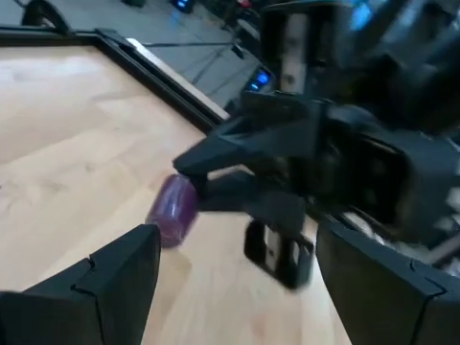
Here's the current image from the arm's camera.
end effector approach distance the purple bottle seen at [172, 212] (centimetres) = 2
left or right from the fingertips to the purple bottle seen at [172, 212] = left
